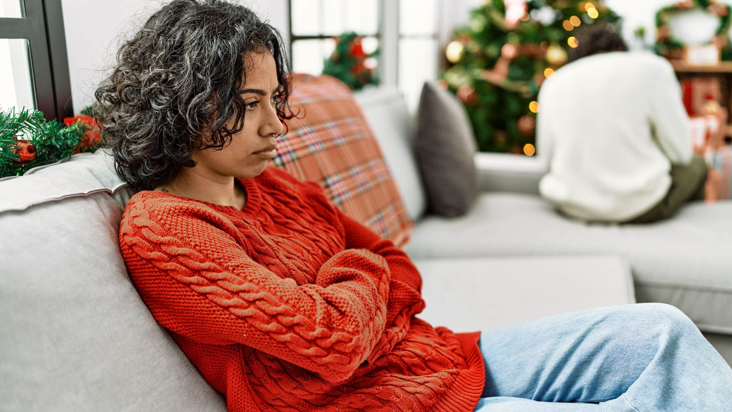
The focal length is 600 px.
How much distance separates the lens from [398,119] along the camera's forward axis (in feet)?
7.53

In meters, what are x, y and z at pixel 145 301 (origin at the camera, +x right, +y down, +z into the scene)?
(-0.32, 0.14, 0.87)

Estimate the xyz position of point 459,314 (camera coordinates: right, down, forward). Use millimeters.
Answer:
(228, 264, 1452)

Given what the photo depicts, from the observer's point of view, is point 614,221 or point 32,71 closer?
point 32,71

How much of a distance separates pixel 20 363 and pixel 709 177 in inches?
99.0

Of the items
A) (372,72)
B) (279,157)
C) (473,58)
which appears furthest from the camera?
(473,58)

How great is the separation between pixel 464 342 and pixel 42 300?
30.2 inches

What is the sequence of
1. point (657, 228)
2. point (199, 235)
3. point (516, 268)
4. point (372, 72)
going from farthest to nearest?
point (372, 72), point (657, 228), point (516, 268), point (199, 235)

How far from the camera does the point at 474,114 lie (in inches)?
149

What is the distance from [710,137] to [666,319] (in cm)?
255

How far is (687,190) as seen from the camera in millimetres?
2172

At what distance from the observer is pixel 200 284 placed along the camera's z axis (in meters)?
0.79

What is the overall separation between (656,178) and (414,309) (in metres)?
1.34

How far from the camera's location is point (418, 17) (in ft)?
11.6

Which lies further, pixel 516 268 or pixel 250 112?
pixel 516 268

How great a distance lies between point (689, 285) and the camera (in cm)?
169

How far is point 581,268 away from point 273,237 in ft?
3.39

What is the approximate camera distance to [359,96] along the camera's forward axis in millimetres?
2215

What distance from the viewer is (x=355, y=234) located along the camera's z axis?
127 cm

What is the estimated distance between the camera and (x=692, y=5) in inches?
150

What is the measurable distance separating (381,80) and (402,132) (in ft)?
2.77

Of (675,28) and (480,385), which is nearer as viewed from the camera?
(480,385)

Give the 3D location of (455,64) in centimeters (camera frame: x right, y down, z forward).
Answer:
(59, -94, 396)
